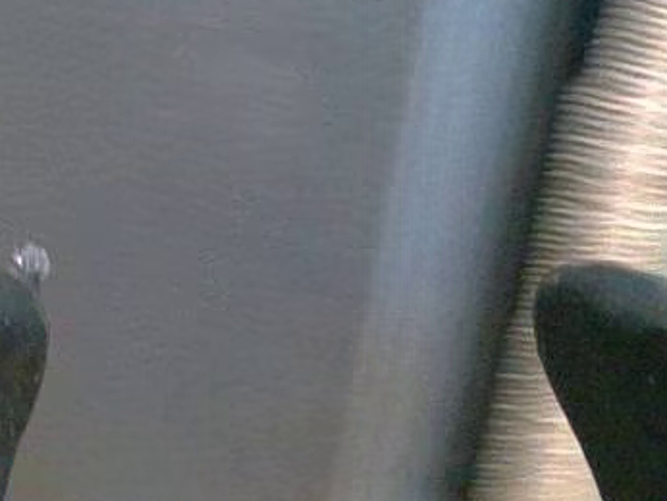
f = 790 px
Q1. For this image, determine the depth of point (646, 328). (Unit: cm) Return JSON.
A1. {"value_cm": 8}

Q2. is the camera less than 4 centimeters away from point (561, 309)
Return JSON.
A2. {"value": false}

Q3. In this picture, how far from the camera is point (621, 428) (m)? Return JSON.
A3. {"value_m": 0.09}

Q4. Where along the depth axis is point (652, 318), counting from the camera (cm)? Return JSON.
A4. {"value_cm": 8}

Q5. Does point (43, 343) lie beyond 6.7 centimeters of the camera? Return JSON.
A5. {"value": true}

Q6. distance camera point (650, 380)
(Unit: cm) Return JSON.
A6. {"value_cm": 8}

